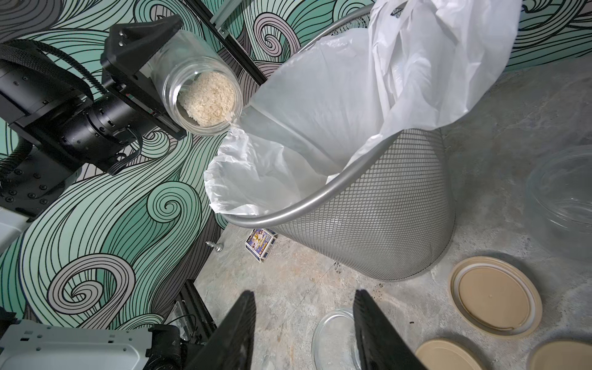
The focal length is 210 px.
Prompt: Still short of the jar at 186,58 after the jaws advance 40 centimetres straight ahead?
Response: nope

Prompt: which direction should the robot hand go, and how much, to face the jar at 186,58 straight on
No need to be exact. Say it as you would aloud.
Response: twelve centimetres left, ten centimetres up

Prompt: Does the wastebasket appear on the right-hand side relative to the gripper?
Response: yep

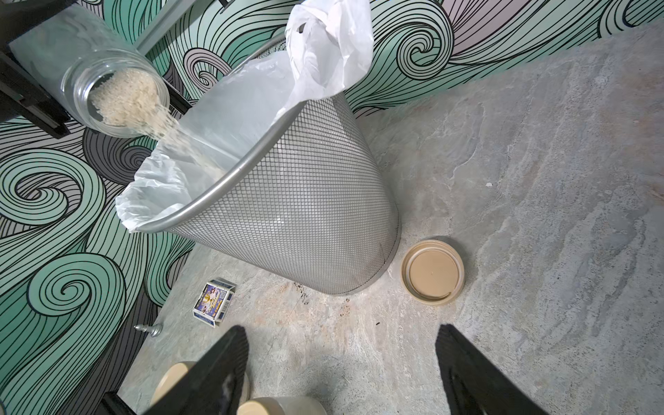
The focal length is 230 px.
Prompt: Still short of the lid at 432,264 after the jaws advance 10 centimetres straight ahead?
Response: yep

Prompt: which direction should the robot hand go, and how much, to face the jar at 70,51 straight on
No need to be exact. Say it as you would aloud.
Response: twenty-three centimetres left, eleven centimetres up

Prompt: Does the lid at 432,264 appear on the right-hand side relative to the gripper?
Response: yep

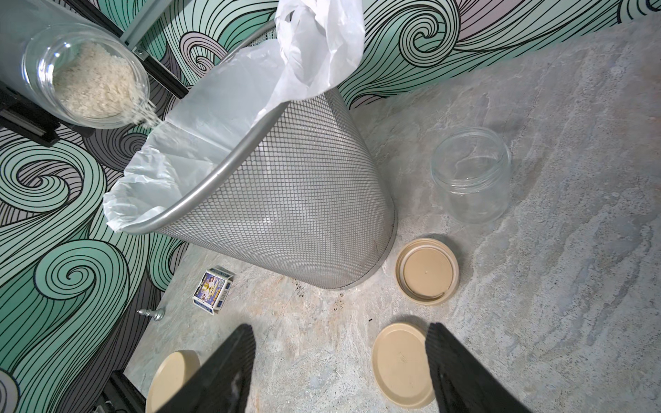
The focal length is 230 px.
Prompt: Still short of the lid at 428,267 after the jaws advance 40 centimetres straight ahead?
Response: nope

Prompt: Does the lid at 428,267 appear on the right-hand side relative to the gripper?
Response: yep

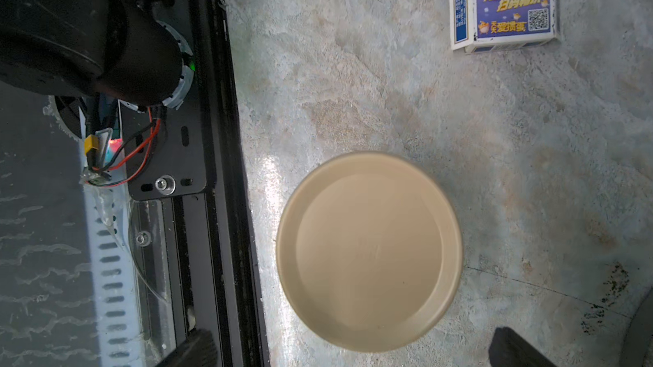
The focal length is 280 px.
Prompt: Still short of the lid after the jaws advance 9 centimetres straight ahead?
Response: nope

